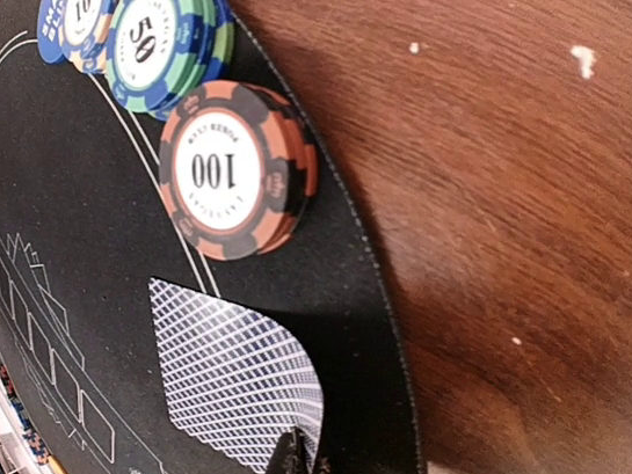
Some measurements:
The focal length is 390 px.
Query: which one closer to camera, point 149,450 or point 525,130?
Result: Looks like point 525,130.
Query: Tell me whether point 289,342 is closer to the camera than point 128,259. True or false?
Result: true
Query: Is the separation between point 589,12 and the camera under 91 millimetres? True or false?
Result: true
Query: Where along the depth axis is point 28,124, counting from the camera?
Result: Close to 157 millimetres.
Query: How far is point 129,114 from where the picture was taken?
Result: Roughly 110 millimetres from the viewpoint.
